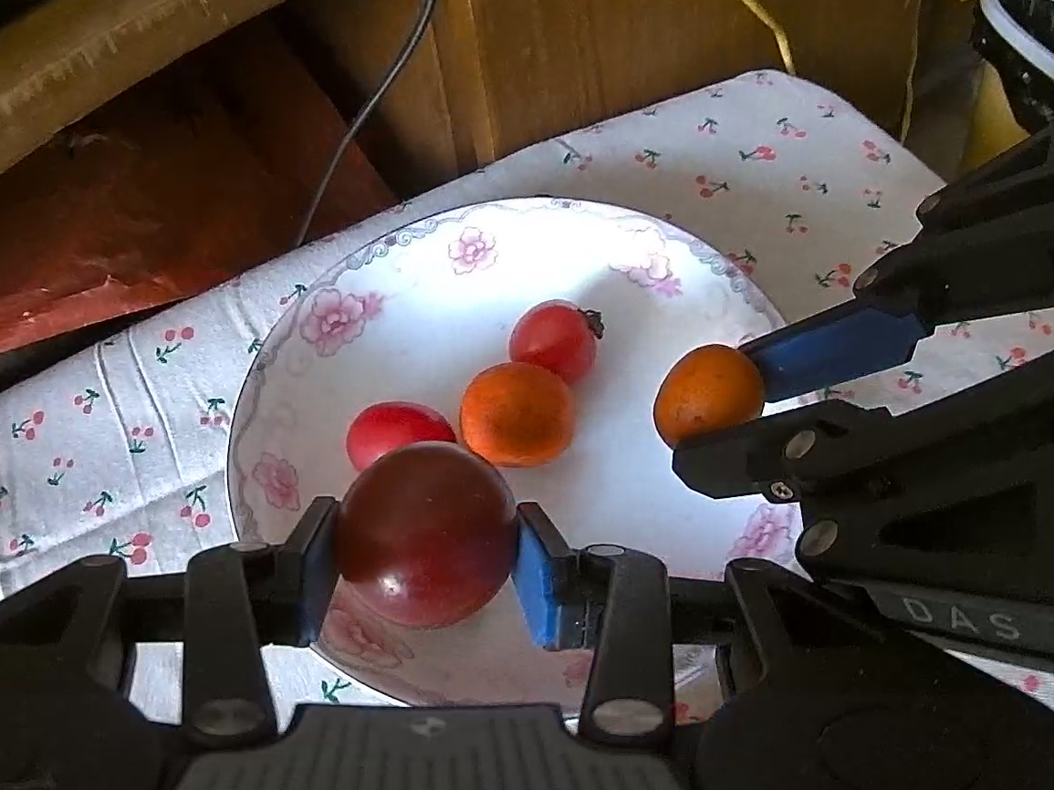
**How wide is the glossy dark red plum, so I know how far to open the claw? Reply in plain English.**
It measures about 4.0 cm.

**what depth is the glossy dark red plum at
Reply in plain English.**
It's roughly 13.3 cm from the lens.

